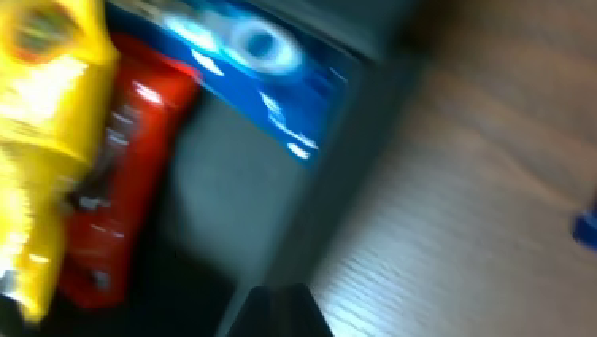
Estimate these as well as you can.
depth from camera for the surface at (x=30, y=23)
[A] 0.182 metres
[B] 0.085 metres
[A]
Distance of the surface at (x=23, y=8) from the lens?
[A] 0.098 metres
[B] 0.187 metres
[B]
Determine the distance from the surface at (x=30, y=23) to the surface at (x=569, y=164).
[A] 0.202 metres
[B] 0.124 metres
[A]
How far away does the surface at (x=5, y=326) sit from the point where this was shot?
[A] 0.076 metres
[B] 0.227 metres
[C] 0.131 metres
[B]
